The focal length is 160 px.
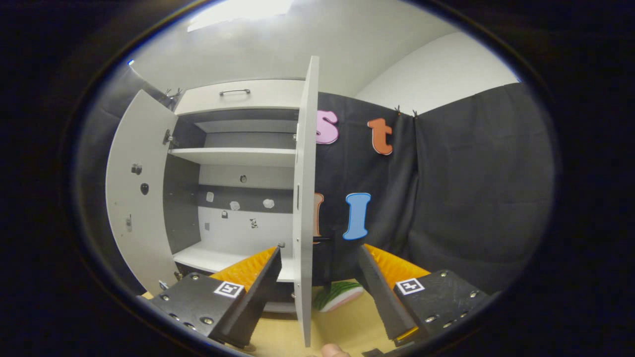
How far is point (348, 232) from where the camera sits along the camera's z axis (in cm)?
79.2

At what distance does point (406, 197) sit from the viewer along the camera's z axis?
852 millimetres

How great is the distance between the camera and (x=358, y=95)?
5.994 ft

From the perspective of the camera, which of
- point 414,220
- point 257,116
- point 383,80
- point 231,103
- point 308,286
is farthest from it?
point 383,80

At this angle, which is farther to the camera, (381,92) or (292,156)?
(381,92)

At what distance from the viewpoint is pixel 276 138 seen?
0.698m

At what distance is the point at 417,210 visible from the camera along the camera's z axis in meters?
0.827

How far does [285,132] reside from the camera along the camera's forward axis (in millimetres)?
678

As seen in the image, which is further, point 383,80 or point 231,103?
point 383,80

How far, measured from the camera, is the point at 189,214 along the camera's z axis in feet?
1.719

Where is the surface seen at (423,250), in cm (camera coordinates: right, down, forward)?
(61.8, 45.7, 70.0)

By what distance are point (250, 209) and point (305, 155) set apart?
600 millimetres

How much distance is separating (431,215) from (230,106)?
43.23 inches

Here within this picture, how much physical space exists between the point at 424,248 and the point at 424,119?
0.952 m

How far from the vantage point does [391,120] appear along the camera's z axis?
905mm

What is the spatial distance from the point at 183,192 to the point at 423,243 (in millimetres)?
1254

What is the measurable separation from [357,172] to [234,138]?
0.655 metres

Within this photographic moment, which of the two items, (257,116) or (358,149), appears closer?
(257,116)

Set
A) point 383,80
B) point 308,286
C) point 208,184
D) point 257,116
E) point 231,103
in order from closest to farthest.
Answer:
1. point 308,286
2. point 231,103
3. point 257,116
4. point 208,184
5. point 383,80

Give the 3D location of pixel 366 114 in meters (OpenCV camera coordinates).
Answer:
(0.305, -0.478, 0.874)

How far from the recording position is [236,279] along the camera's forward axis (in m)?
0.079

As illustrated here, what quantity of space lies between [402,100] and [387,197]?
103.1cm

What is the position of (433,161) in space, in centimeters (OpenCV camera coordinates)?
(70.3, -14.1, 77.1)
